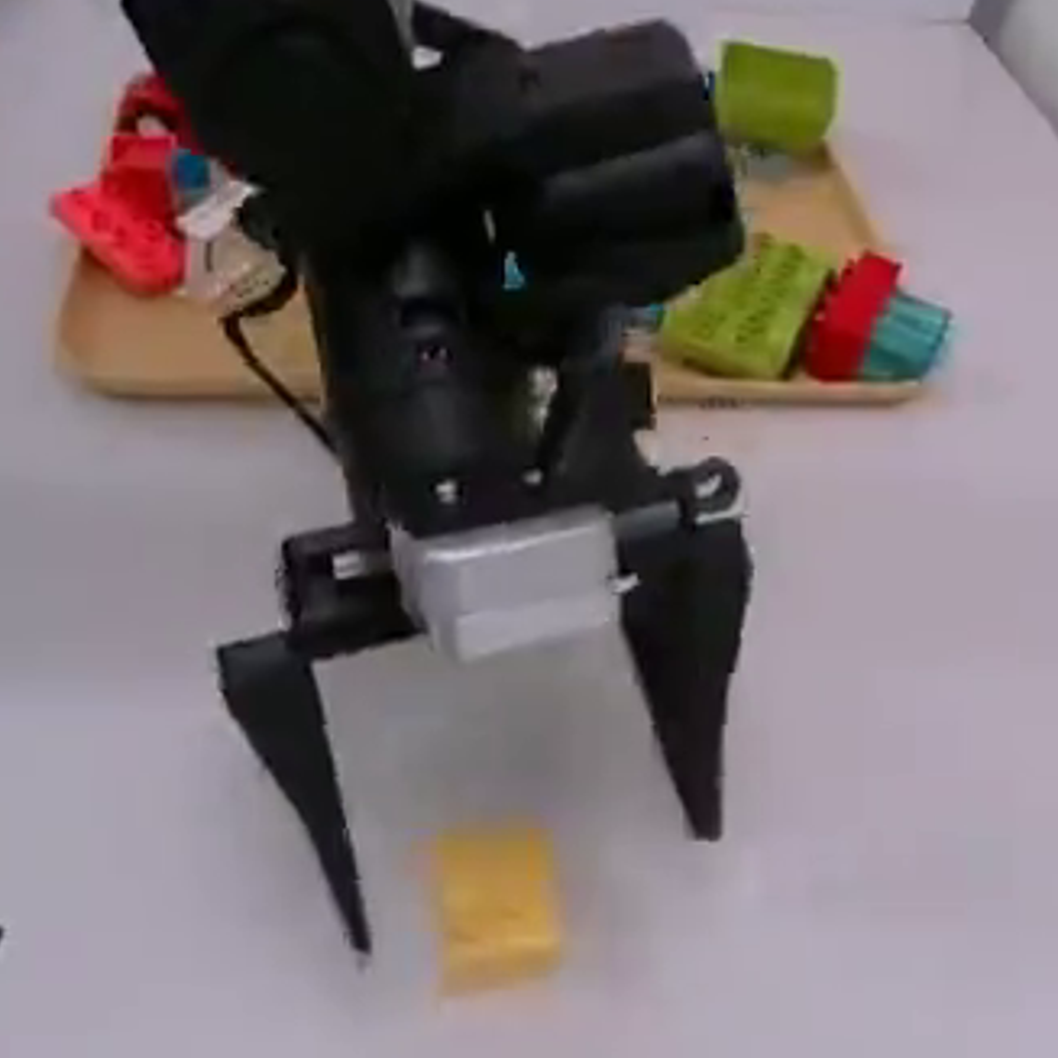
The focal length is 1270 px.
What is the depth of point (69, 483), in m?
0.470
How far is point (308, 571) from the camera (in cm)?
31.5
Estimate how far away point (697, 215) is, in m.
0.341
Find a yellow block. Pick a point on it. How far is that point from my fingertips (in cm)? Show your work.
Where the fingertips would meet: at (566, 842), depth ≈ 9.5 cm
Yellow block: at (499, 897), depth ≈ 35.0 cm
Ahead = object depth − fingertip depth = 35.0 − 9.5 = 25.5 cm
Right of the fingertips ≈ -1.7 cm
Down from the fingertips ≈ 10.9 cm
Straight-line distance = √(ahead² + right² + down²) = √(25.5² + (-1.7)² + 10.9²) = 27.8 cm
